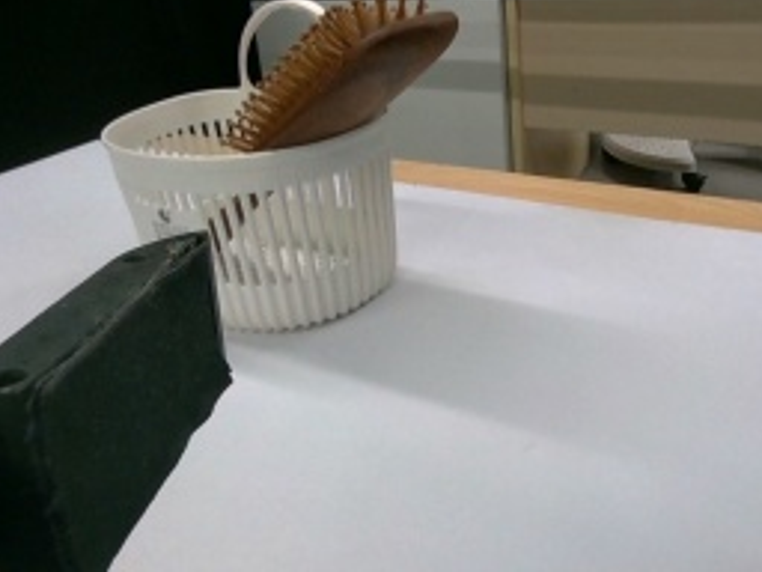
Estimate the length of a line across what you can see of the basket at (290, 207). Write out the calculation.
Physical span ≈ 13.4 cm
Opposite edges: (129, 210), (391, 210)
Span in pixels = 391 − 129 = 262 px
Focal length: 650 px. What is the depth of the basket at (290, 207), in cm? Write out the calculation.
Distance from the camera = focal length × physical span / span in pixels = 650 × 13.4 / 262 = 33.2 cm
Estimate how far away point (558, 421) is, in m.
0.266
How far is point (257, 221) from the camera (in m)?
0.308
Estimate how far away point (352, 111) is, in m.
0.288
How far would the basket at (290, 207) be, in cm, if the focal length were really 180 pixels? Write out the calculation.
Distance from the camera = focal length × physical span / span in pixels = 180 × 13.4 / 262 = 9.2 cm
